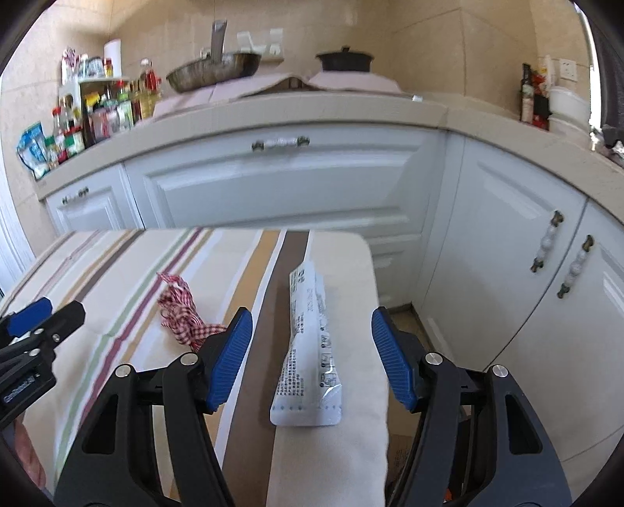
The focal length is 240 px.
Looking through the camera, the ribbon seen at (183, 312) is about 169 millimetres away.
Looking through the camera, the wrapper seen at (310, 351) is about 142 millimetres away.
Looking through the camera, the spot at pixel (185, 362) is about 70 millimetres away.
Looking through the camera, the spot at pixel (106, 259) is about 277 millimetres away.
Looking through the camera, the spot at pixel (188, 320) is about 159 millimetres away.
